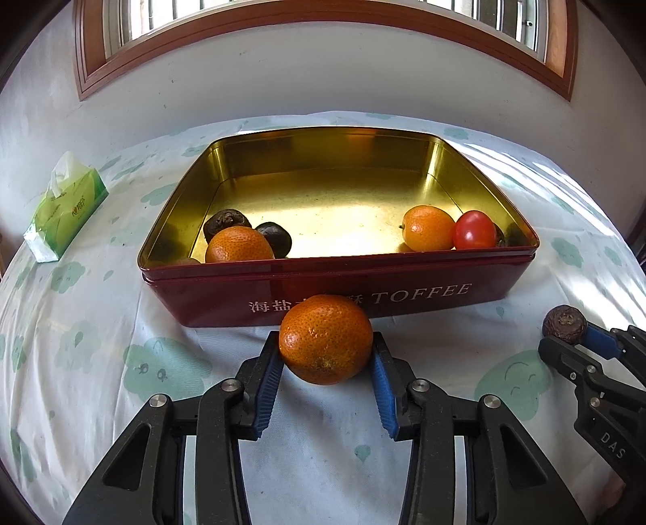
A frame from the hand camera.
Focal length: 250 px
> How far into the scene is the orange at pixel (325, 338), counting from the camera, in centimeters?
9.3 centimeters
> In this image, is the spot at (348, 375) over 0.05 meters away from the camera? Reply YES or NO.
YES
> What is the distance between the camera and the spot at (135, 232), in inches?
7.6 inches
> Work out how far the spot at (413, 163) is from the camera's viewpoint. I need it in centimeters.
24.4 centimeters
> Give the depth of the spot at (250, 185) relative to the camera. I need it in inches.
9.1 inches
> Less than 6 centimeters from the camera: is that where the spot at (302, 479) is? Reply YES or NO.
NO
